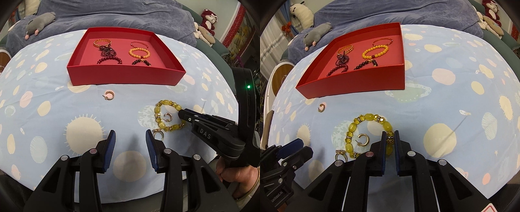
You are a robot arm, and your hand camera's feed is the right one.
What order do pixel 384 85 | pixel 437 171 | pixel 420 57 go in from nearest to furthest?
pixel 437 171
pixel 384 85
pixel 420 57

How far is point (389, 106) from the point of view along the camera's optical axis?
0.15 meters

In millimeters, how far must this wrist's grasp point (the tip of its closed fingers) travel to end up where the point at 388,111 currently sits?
37

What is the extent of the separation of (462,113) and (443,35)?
30.3 centimetres

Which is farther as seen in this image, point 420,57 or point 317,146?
point 420,57

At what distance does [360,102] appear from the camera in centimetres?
15.9

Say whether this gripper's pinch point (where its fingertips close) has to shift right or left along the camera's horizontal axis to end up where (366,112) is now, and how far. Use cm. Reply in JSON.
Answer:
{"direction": "left", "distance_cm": 3.7}

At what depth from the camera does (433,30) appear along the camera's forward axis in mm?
273

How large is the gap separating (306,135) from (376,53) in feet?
0.81

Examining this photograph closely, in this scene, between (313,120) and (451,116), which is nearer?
(451,116)

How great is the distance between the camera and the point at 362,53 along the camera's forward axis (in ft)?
0.77

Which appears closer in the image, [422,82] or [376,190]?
[376,190]

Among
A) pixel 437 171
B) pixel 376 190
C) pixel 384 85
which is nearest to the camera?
pixel 437 171

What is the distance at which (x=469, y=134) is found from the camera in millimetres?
107

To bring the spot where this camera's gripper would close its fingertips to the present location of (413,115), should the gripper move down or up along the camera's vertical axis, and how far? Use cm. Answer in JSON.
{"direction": "up", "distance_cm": 2.8}

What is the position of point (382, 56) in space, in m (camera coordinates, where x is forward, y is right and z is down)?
(0.210, -0.019, -0.123)

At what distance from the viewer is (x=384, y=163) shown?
7.2 centimetres

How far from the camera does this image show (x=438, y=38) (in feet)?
0.78

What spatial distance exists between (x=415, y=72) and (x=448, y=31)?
1.074 feet

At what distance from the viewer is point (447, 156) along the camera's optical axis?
0.332ft

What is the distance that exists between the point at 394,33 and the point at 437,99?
0.26m

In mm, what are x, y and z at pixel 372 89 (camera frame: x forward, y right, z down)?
(160, -30, -32)

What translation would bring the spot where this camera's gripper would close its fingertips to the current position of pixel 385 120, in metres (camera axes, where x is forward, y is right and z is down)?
(0.009, -0.008, -0.022)

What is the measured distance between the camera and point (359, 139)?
13.2 cm

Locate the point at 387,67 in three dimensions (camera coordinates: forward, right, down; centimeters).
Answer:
(11.7, -0.4, -5.2)

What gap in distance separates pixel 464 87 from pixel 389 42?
224 millimetres
